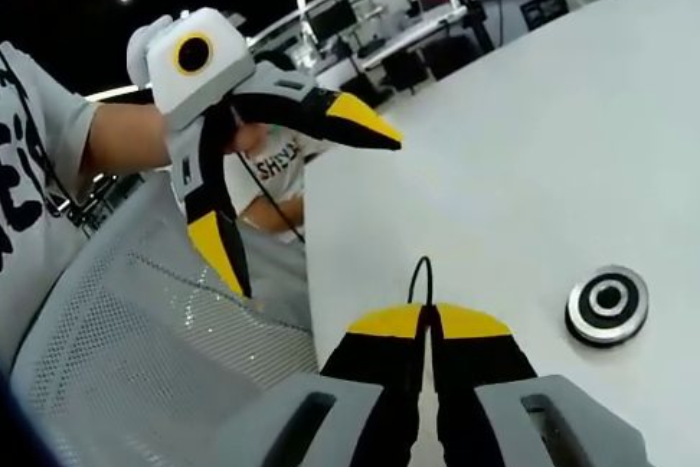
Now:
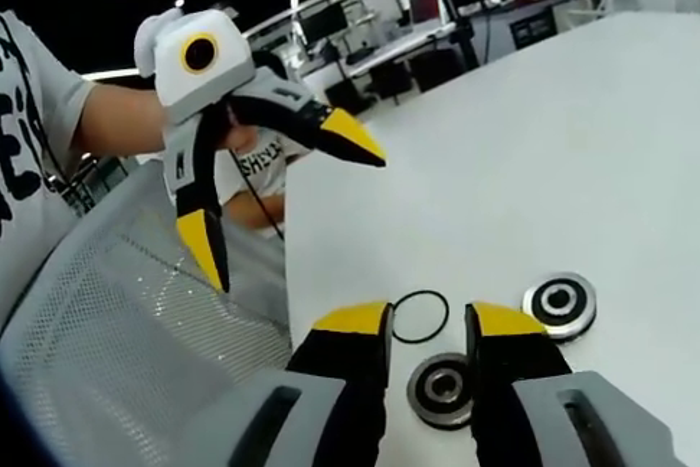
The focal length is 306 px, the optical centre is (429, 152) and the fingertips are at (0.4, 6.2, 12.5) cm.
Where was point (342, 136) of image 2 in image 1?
[350, 120]
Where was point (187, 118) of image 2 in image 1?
[190, 123]
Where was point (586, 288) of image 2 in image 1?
[638, 284]
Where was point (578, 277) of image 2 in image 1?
[628, 271]
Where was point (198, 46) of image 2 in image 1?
[190, 46]
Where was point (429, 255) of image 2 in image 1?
[459, 251]
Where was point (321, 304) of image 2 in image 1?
[350, 307]
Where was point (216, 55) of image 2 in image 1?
[211, 53]
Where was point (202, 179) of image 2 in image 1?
[211, 182]
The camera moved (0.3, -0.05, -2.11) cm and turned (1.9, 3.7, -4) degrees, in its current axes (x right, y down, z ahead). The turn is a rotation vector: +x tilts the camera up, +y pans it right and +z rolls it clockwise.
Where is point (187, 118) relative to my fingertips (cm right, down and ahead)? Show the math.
Match in image 1: (190, 123)
Lens distortion: significant, but it mostly cancels in the depth
With the camera's turn undone = (190, 123) rotated by (-1.9, -3.7, 4) degrees = (160, 114)
Parallax in x = 160 - 187 = -27 px
Pixels from centre = 160 - 429 = -269 px
Depth = (focal length * move right - pixels from centre * move ahead) / parallax = (306 * 0.3 - (-269) * (-2.11)) / (-27) = (91.8 - 567.59) / (-27) = -475.79 / (-27) = 17.6 cm
Right of the camera ≈ -18.1 cm
Down from the camera ≈ -2.5 cm
From the fingertips = (right, down, depth) - fingertips = (-18.1, -2.5, 17.6) - (0.4, 6.2, 12.5) = (-18.5, -8.7, 5.1) cm
Between the fingers? no
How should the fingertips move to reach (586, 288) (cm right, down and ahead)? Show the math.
Match in image 1: (638, 284)
Lens distortion: too large to triangulate
Estimated depth ≈ 13.9 cm
Right of the camera ≈ 8.6 cm
Down from the camera ≈ 7.4 cm
From the fingertips = (right, down, depth) - fingertips = (8.6, 7.4, 13.9) - (0.4, 6.2, 12.5) = (8.2, 1.2, 1.4) cm
Between the fingers? no
